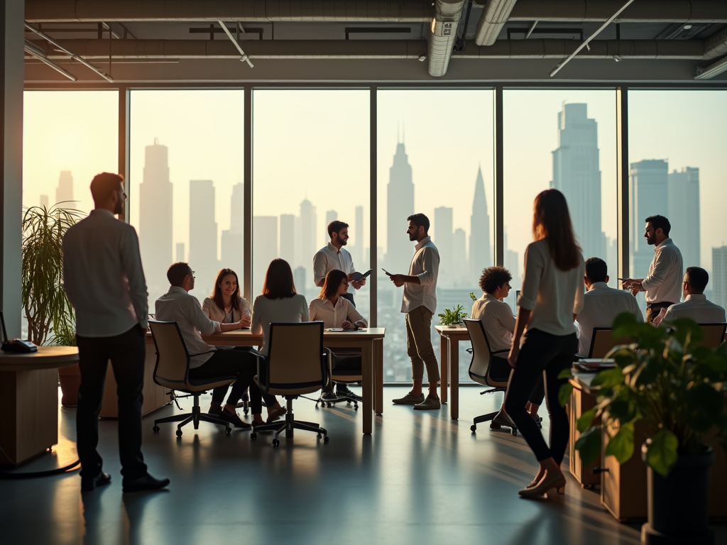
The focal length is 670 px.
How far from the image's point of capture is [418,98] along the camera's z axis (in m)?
8.29

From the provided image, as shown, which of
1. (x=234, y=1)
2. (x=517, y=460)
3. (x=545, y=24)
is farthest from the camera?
(x=545, y=24)

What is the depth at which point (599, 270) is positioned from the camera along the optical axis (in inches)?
198

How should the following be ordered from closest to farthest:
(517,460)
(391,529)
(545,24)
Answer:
(391,529) → (517,460) → (545,24)

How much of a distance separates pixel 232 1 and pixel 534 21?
10.8 feet

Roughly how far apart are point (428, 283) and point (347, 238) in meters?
1.16

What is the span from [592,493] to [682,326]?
164cm

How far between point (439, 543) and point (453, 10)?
4.66 m

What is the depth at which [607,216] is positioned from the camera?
27.5ft

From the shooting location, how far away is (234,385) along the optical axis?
5.73 meters

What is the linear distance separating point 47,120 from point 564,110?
6.52 m

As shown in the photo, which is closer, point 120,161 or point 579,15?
point 579,15

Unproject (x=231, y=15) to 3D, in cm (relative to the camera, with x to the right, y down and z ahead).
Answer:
(-125, -243, 632)

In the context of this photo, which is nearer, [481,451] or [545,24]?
[481,451]

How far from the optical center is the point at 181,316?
5.49 m

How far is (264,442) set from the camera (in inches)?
208

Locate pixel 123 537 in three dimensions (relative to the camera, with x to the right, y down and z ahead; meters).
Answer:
(-1.16, 1.28, 3.23)

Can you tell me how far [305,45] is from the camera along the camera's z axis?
7.37m

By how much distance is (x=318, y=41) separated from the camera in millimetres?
7371

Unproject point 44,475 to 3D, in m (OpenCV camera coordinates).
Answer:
(-2.06, 1.31, 4.30)

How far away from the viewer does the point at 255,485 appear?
13.5 feet

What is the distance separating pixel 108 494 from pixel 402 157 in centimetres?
552

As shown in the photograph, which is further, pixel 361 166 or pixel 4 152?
pixel 361 166
